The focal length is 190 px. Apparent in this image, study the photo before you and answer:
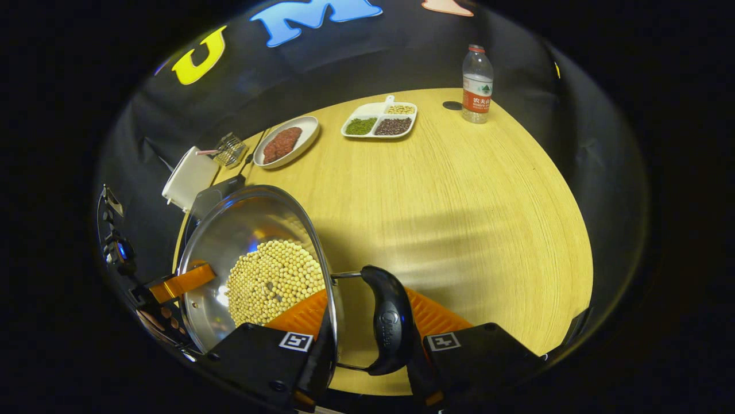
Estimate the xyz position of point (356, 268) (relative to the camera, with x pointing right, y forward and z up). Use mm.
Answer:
(-16, 226, -84)

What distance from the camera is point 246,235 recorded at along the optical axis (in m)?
0.198

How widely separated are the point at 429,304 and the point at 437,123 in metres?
0.375

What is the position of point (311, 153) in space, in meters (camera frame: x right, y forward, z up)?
(-0.131, 0.386, 0.149)

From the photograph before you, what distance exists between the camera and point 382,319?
8.0cm

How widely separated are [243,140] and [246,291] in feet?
2.396

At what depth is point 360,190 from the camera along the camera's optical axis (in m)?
0.291

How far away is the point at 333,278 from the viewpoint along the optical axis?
0.338 ft

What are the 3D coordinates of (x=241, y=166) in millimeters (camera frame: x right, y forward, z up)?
(-409, 472, 163)

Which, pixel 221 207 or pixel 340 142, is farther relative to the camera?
pixel 340 142

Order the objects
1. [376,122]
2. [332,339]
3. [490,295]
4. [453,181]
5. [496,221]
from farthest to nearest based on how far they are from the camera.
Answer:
1. [376,122]
2. [453,181]
3. [496,221]
4. [490,295]
5. [332,339]

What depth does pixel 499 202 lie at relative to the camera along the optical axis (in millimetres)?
213

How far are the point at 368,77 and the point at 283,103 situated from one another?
298mm

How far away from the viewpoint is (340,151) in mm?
359

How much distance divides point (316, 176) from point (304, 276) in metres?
0.232

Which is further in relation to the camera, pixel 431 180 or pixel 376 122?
pixel 376 122

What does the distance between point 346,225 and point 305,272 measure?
0.363ft

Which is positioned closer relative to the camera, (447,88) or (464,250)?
(464,250)

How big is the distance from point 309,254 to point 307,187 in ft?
0.625

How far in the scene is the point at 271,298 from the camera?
0.531 feet

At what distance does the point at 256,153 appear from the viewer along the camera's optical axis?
1.405ft

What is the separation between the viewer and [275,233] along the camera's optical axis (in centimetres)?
19.4

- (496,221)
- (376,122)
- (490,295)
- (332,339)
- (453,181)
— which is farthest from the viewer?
(376,122)
